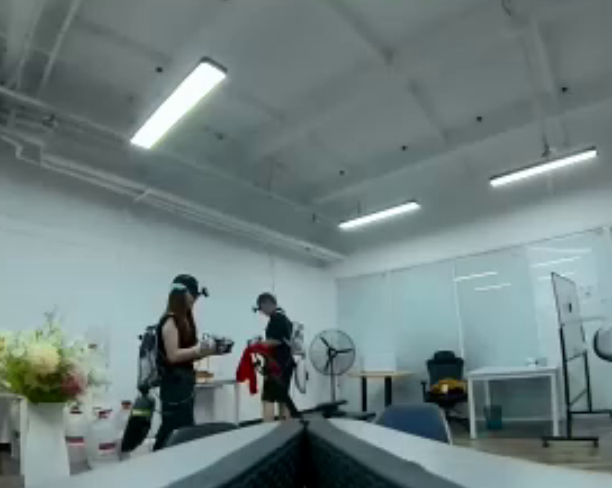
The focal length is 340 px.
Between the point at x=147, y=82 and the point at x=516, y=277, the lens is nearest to the point at x=147, y=82.
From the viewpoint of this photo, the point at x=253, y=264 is sixteen feet away.
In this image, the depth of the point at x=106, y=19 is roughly seven feet.
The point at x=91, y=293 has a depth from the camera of ten feet.
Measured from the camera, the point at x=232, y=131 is thirteen feet away.
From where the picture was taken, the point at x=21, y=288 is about eight feet away.
